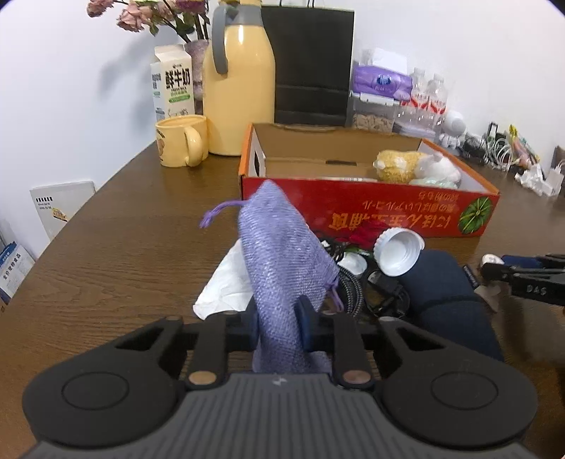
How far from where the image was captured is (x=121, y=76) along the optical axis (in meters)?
0.560

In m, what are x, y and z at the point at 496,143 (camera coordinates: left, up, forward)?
(-0.704, 0.302, 0.603)

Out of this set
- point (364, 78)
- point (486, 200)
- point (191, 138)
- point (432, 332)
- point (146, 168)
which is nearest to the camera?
point (432, 332)

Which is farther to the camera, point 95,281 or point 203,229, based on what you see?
point 203,229

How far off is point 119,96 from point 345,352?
854mm

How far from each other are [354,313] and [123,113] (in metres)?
0.814

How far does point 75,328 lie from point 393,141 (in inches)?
21.04

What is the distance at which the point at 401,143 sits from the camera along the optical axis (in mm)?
436

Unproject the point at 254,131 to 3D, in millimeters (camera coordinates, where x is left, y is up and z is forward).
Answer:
(41, 162, 386)

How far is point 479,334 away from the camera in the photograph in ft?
0.483

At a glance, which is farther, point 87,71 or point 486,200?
point 87,71

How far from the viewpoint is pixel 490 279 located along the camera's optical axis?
0.219 m

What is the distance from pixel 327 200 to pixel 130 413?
23.0 cm

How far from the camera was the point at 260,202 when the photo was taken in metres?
0.157

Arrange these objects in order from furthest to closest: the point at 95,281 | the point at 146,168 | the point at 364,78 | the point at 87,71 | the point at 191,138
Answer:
the point at 87,71 > the point at 364,78 > the point at 146,168 > the point at 191,138 > the point at 95,281

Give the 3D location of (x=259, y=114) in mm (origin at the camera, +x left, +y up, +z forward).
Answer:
(39, 222, 443)

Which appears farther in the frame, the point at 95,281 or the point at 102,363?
the point at 95,281

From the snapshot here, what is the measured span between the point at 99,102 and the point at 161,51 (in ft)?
1.196

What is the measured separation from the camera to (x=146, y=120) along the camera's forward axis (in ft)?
2.138

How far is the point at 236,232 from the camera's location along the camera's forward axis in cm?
28.2

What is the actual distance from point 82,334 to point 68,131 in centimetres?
86.1

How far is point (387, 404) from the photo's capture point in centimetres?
4.7

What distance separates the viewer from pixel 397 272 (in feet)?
0.685
